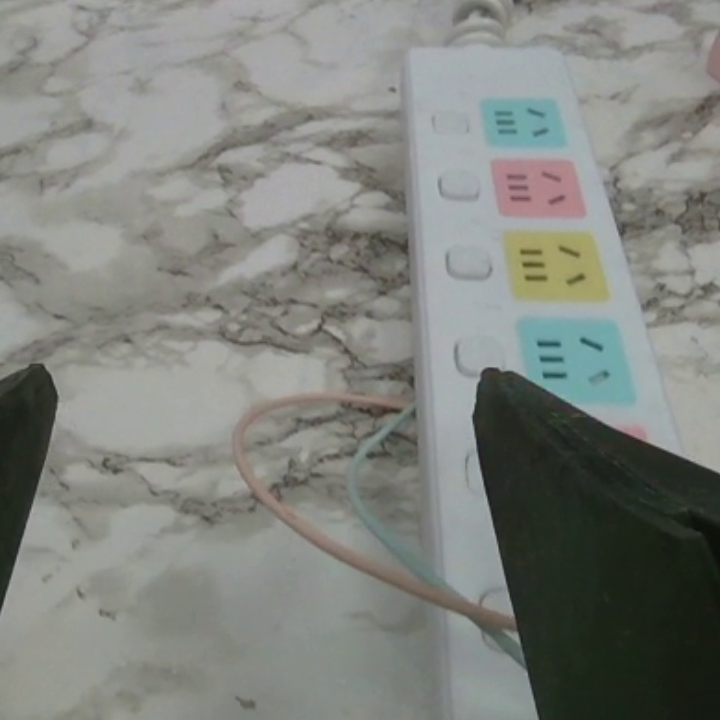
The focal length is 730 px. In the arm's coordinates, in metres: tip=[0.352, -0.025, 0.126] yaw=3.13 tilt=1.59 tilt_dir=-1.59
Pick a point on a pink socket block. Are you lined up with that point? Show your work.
Pink socket block: pixel (536, 189)
Spot straight below the gripper: (311, 585)
Error right in the image ≈ 0.096 m
Error up in the image ≈ 0.140 m
Image right, in the arm's axes = (cos(yaw), sin(yaw)) = (cos(3.13), sin(3.13)) = (-1.000, 0.012)
Image up, in the arm's axes = (-sin(yaw), cos(yaw)) = (-0.012, -1.000)
Move = error right × image right + error up × image up = 0.096 × (-1.000, 0.012) + 0.140 × (-0.012, -1.000) = (-0.098, -0.139) m
New position = tip + move = (0.352, -0.025) + (-0.098, -0.139) = (0.254, -0.164) m
Length of the move = √((-0.098)² + (-0.139)²) = 0.170 m
Lined up (within 0.02 m)? 0.170 ≥ 0.02, so no
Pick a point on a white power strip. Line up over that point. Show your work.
White power strip: pixel (523, 290)
Spot straight below the gripper: (311, 585)
Error right in the image ≈ 0.080 m
Error up in the image ≈ 0.088 m
Image right, in the arm's axes = (cos(yaw), sin(yaw)) = (cos(3.13), sin(3.13)) = (-1.000, 0.012)
Image up, in the arm's axes = (-sin(yaw), cos(yaw)) = (-0.012, -1.000)
Move = error right × image right + error up × image up = 0.080 × (-1.000, 0.012) + 0.088 × (-0.012, -1.000) = (-0.081, -0.087) m
New position = tip + move = (0.352, -0.025) + (-0.081, -0.087) = (0.271, -0.112) m
Length of the move = √((-0.081)² + (-0.087)²) = 0.119 m
Lined up before moving (within 0.02 m)? 0.119 ≥ 0.02, so no
